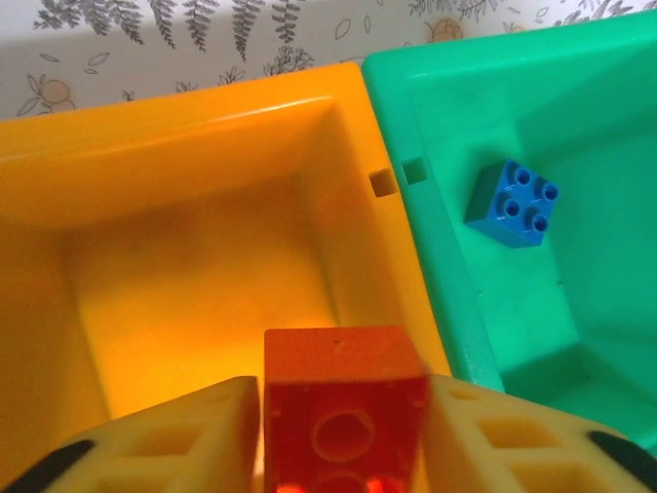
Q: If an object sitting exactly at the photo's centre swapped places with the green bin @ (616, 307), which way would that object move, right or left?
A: right
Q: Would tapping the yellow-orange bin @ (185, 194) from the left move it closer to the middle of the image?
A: yes
